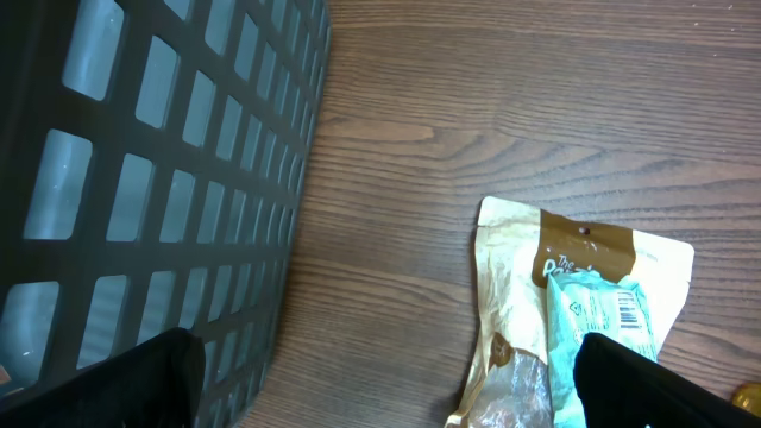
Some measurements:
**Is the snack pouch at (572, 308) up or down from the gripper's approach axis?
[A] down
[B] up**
[A]

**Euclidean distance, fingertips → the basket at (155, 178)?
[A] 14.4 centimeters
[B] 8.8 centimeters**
[B]

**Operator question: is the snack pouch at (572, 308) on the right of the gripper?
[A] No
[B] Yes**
[B]

